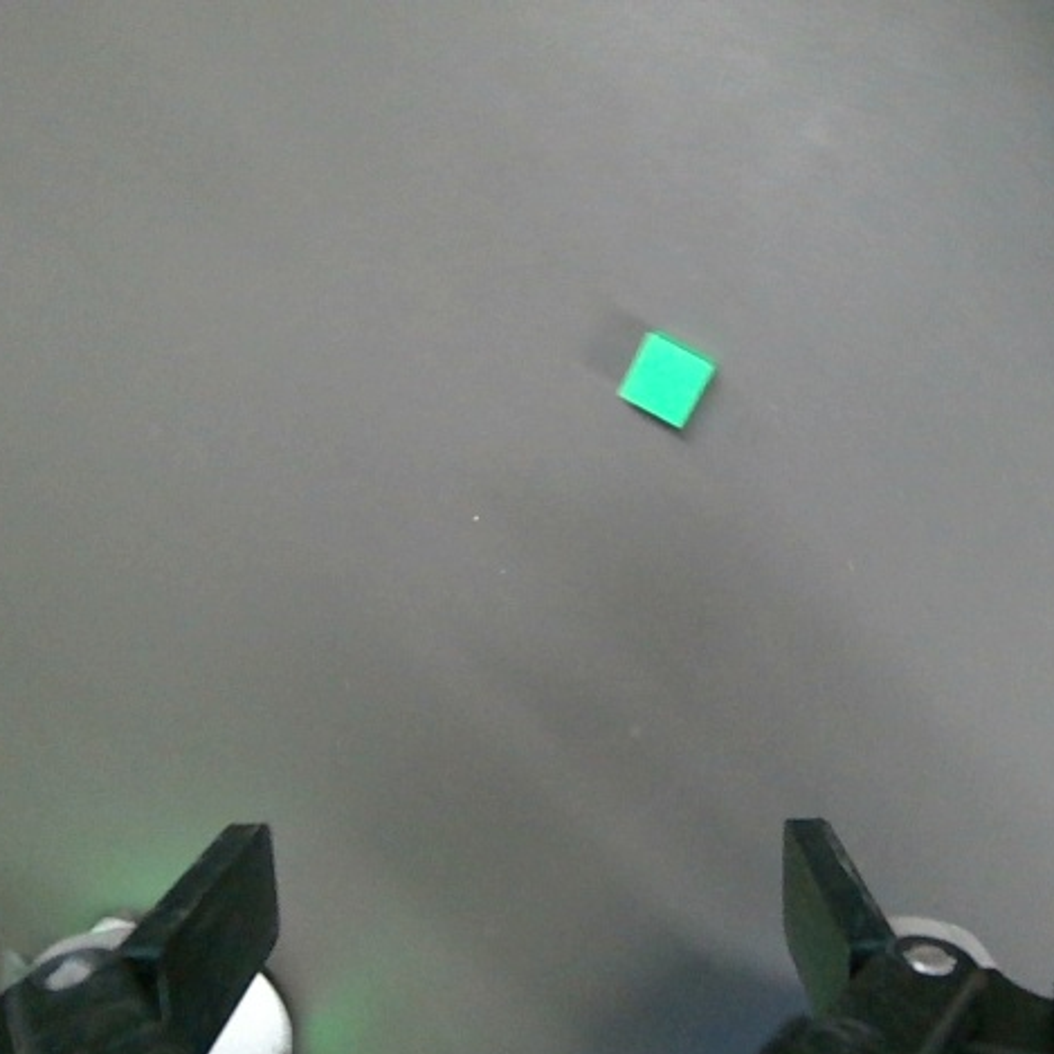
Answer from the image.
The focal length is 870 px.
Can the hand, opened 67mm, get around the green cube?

Yes.

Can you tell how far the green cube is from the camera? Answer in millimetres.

433mm.

